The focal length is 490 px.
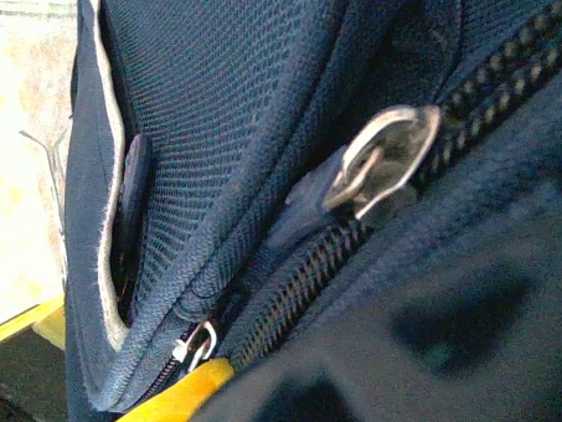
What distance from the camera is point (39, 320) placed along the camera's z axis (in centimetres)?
22.6

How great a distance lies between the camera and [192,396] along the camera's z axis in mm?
78

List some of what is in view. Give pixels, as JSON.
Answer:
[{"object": "silver slider", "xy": [385, 159]}]

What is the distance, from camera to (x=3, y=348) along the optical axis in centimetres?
21.7

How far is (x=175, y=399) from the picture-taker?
0.077 metres

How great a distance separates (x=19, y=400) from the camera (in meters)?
0.219

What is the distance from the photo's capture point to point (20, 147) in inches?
27.92

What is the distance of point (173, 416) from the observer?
7.2 centimetres

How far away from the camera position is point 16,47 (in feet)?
1.986
